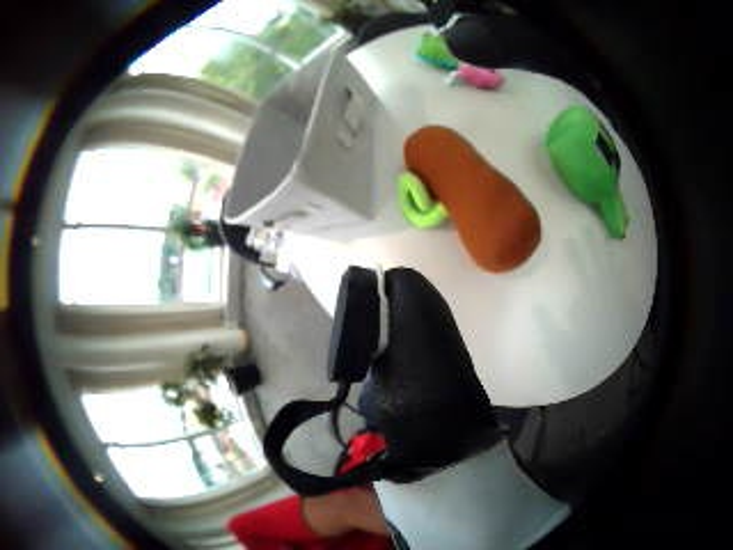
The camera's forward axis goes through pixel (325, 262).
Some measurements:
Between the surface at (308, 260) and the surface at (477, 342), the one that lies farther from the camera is the surface at (308, 260).
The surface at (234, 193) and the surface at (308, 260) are 7.7 inches apart.
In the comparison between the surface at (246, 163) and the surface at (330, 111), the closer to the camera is the surface at (330, 111).
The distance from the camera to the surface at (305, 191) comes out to 7.1 inches.
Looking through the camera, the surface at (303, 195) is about 7.5 inches away.
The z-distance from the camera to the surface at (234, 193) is 12.1 inches.
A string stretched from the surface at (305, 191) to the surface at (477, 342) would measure 10.6 inches.
